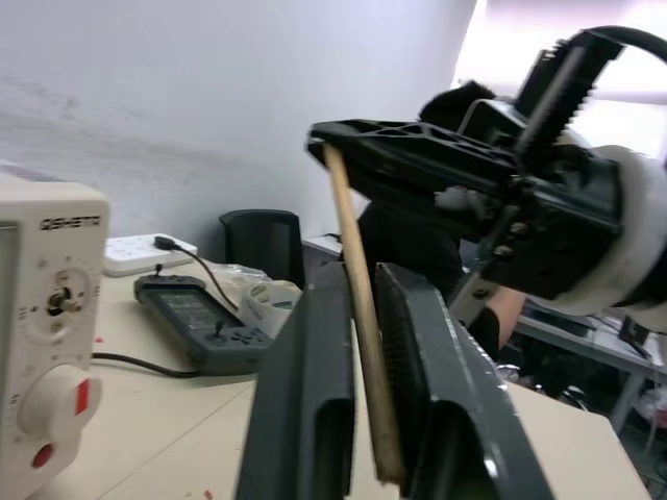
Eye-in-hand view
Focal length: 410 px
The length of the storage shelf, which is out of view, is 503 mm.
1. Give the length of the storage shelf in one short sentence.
The storage shelf is 503 mm long.
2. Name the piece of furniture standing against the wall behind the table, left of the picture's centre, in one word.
Chair
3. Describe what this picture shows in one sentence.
A wooden stick is held between dark gripper jaws above a pale tabletop, with another robot gripper touching its upper end and a white appliance, a handheld controller and a power strip nearby.
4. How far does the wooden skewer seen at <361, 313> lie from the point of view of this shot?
about 3.3 inches
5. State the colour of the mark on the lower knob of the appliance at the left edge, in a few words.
Red
